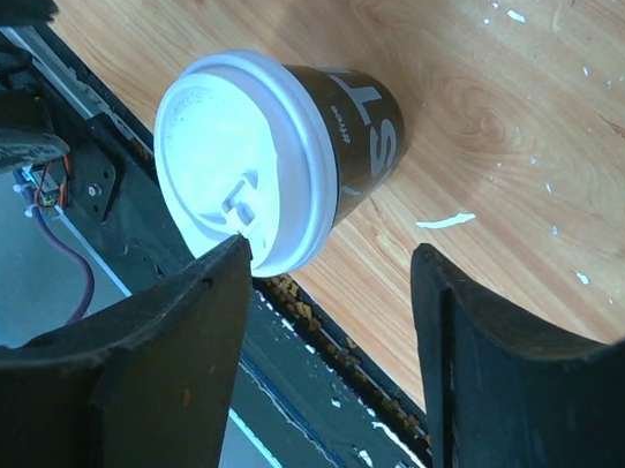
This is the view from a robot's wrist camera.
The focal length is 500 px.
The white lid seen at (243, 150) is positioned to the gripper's left.
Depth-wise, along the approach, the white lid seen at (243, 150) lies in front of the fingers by 45 mm.
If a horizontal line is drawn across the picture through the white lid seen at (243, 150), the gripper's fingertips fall below it.
